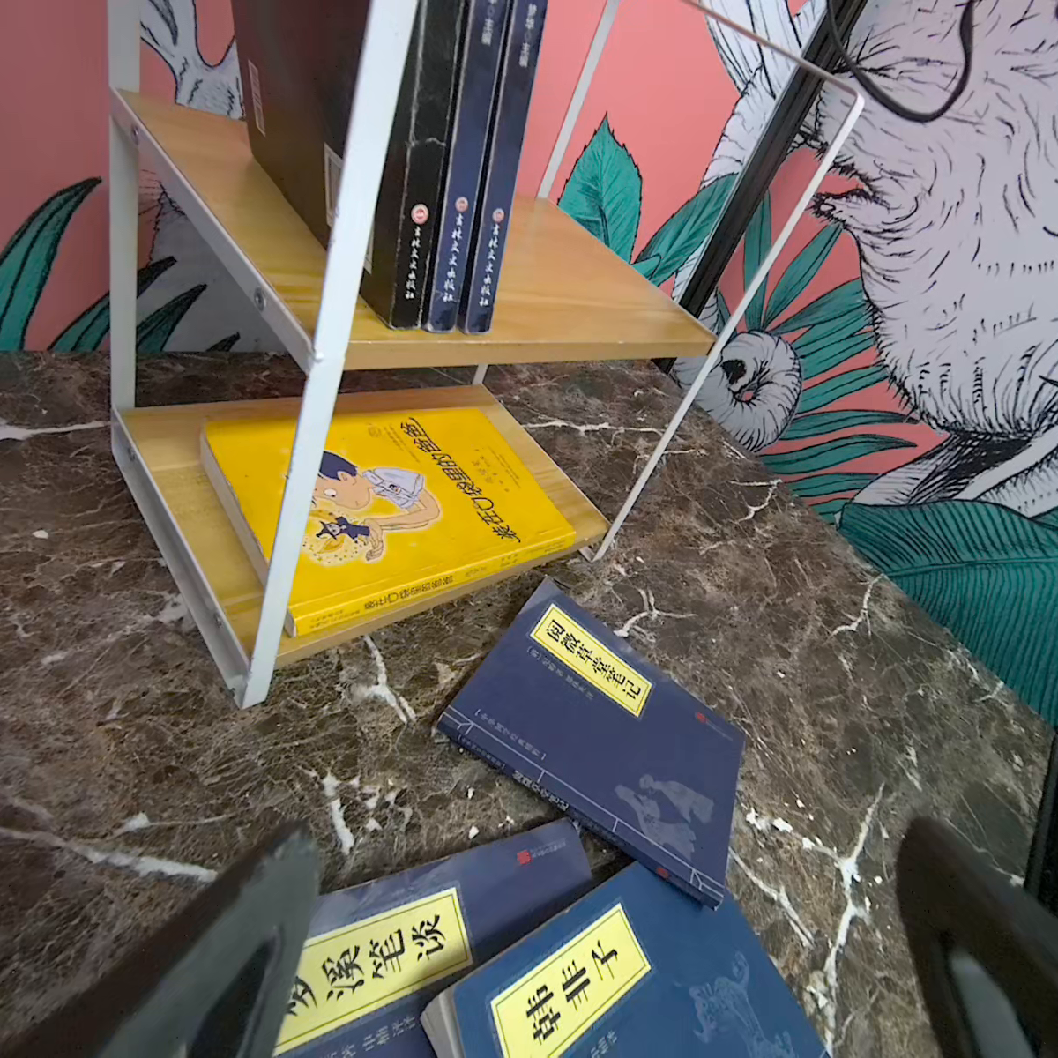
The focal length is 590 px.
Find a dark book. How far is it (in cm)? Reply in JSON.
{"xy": [562, 711], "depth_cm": 38.6}
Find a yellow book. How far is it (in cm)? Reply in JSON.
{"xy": [434, 509], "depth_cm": 40.8}
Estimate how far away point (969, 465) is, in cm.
74.6
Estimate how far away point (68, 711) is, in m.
0.279
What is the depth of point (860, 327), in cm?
80.7
